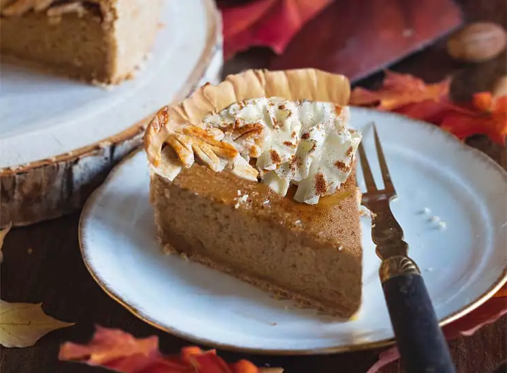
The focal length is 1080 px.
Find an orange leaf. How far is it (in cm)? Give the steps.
Location: (109, 347)
Edge pixels: (60, 352), (158, 343)
Span in the image = sqrt((158 - 60)^2 + (352 - 343)^2) = 98 px
Real span: about 4.0 cm
Distance = focal length * real span / span in the image = 1080 * 4.0 / 98 = 44.1 cm
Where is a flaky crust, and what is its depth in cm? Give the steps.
Location: (236, 93)
Edge pixels: (146, 130), (344, 77)
Span in the image = sqrt((344 - 146)^2 + (130 - 77)^2) = 205 px
Real span: about 9.6 cm
Distance = focal length * real span / span in the image = 1080 * 9.6 / 205 = 50.6 cm
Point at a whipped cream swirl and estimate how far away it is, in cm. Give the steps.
Location: (291, 142)
Edge pixels: (211, 114), (351, 164)
Span in the image = sqrt((351 - 211)^2 + (164 - 114)^2) = 149 px
Real span: about 6.4 cm
Distance = focal length * real span / span in the image = 1080 * 6.4 / 149 = 46.4 cm
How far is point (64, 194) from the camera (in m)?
0.510
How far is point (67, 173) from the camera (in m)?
0.504
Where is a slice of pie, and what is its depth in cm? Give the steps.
Location: (263, 184)
Edge pixels: (202, 88), (349, 316)
Span in the image = sqrt((349 - 202)^2 + (316 - 88)^2) = 271 px
Real span: about 11.7 cm
Distance = focal length * real span / span in the image = 1080 * 11.7 / 271 = 46.6 cm
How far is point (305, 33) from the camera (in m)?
0.660
